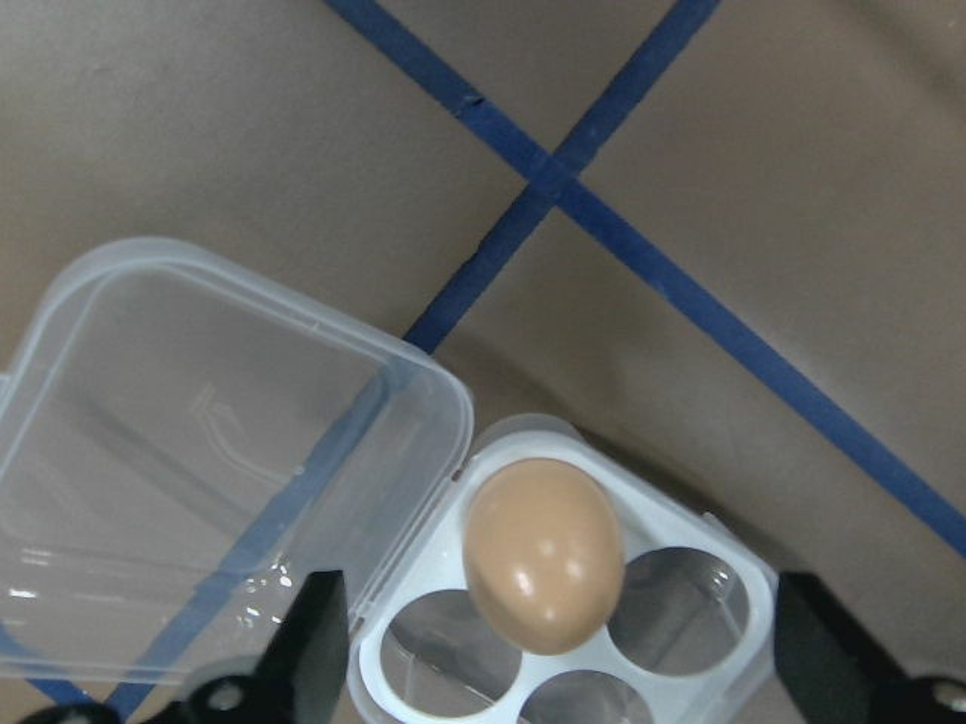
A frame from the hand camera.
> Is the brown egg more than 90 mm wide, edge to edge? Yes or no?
No
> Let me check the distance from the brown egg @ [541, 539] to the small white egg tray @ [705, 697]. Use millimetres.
82 mm
